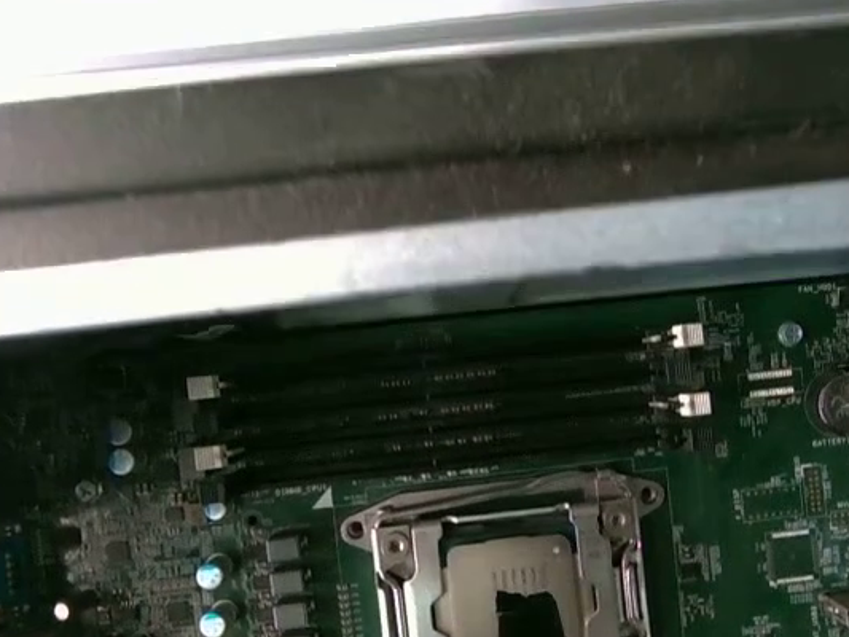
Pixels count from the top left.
Question: Quick one: depth of the chip at (792, 550) (cm)? Answer in JSON.
Answer: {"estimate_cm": 20.5}

Question: How much distance separates the camera from the silver cpu cover at (448, 547) (cm)? Answer in JSON.
Answer: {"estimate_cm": 19.4}

Question: How far should the jaws open to grab the chip at (792, 550) (cm)? Answer in JSON.
Answer: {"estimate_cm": 1.6}

